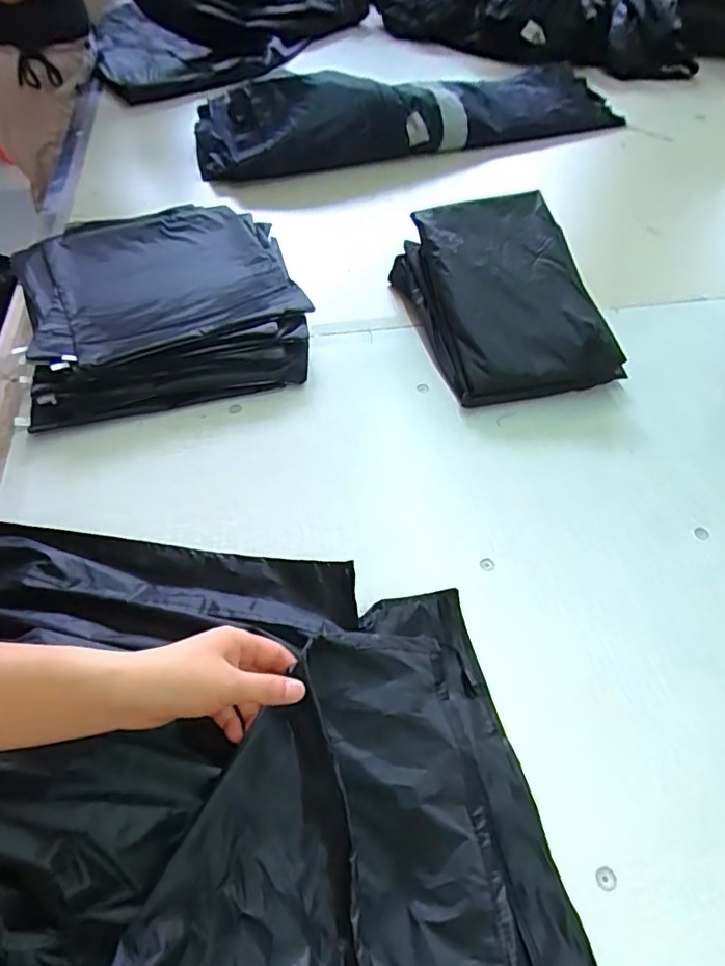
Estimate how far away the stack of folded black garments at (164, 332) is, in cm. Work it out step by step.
Edge pixels: (27, 358), (314, 307)
Actual span ≈ 37.1 cm
Span in pixels = √((314 - 27)² + (358 - 307)²) = 291 px
Focal length ≈ 580 px
Distance from the camera = focal length × actual span / span in pixels = 580 × 37.1 / 291 = 73.9 cm
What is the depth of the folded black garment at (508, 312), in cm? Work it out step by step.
Edge pixels: (448, 204), (545, 395)
Actual span ≈ 27.0 cm
Span in pixels = √((545 - 448)² + (395 - 204)²) = 214 px
Distance from the camera = focal length × actual span / span in pixels = 580 × 27.0 / 214 = 73.2 cm
